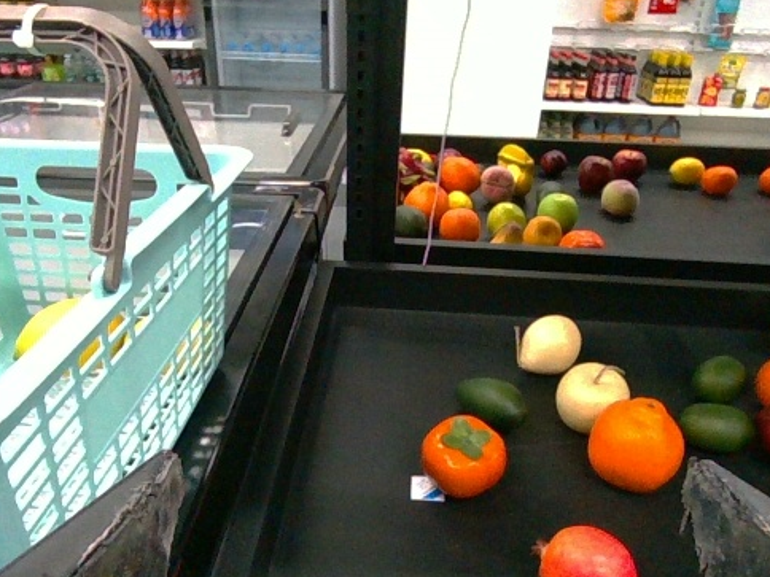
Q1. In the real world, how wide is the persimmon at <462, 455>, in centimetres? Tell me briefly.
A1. The width of the persimmon at <462, 455> is 8.7cm.

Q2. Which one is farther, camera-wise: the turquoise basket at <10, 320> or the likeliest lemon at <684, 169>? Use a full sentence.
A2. For the turquoise basket at <10, 320> versus the likeliest lemon at <684, 169>, the deeper object is the likeliest lemon.

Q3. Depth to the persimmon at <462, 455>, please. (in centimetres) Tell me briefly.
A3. Measured from the camera, the persimmon at <462, 455> is 63.5cm away.

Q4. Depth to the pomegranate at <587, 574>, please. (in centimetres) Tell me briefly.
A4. The pomegranate at <587, 574> lies at roughly 51.0cm from the camera.

